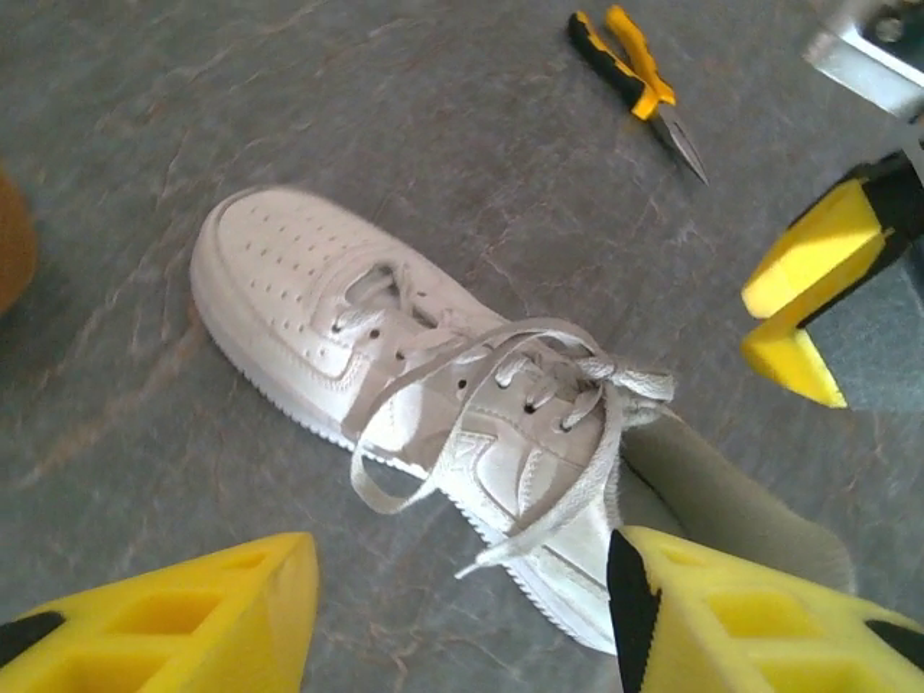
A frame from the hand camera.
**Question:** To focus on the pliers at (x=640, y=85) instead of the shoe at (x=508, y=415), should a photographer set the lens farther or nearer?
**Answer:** farther

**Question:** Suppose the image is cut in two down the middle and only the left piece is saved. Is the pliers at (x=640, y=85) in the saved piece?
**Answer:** no

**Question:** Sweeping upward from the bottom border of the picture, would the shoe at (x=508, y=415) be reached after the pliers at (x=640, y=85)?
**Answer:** no

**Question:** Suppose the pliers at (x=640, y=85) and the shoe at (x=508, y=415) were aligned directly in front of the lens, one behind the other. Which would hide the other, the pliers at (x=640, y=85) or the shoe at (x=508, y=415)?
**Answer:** the shoe

